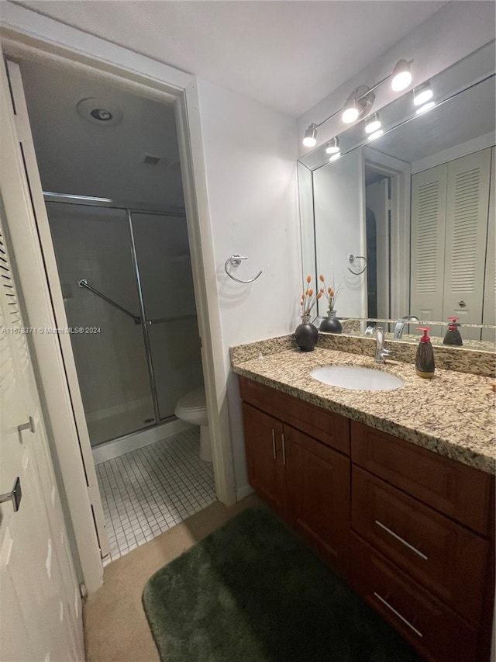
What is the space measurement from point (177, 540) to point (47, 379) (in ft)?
3.26

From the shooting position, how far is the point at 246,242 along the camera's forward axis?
54.8 inches

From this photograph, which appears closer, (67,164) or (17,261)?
(17,261)

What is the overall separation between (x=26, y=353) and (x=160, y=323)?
1577 millimetres

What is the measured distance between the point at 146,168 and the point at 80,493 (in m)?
1.96

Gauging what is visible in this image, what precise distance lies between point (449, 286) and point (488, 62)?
0.75 metres

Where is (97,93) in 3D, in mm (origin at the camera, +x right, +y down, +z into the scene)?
(-668, -1052, 1167)

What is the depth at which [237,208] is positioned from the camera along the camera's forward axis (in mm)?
1347

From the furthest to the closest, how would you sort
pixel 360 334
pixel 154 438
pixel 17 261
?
pixel 154 438, pixel 360 334, pixel 17 261

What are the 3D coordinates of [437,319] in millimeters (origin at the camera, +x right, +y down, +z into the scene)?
(832, -51, 1155)

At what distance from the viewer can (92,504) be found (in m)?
1.17

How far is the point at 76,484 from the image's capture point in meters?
1.07

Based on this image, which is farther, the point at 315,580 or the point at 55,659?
the point at 315,580

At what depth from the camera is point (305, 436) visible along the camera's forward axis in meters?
1.06

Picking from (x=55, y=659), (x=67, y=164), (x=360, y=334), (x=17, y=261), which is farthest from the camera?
(x=67, y=164)

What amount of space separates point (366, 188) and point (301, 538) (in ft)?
5.81

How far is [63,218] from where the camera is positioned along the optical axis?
2090mm

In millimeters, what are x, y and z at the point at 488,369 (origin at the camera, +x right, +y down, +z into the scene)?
(895, 141, 979)

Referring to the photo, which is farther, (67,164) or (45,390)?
(67,164)

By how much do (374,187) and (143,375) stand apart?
2266mm

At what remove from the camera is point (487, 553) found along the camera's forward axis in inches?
23.5

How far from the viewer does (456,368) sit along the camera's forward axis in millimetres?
1054

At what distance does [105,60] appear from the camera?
0.98 metres
